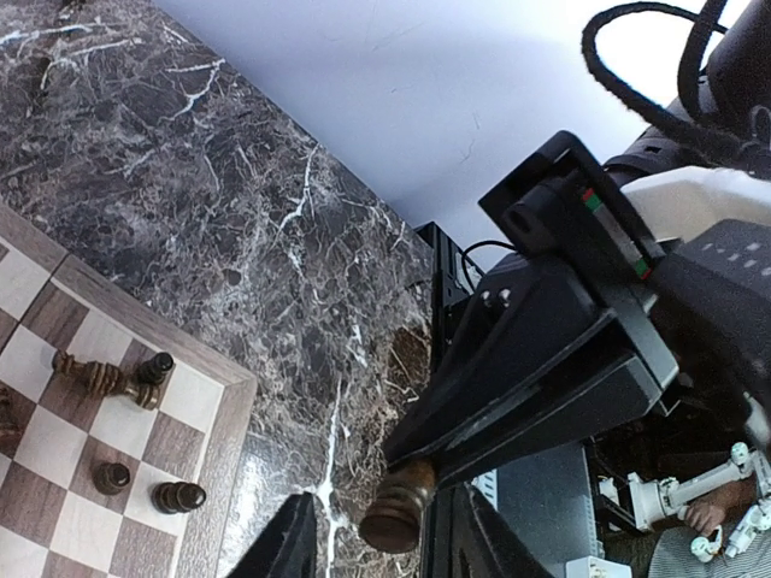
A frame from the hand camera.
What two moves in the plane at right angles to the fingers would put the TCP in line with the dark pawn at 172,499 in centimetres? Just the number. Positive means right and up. -9.3, -6.0
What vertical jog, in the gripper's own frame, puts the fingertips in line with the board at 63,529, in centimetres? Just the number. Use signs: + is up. -6.1
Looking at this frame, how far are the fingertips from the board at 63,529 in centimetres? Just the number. 15.4
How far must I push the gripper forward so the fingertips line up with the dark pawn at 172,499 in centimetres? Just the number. 4.0
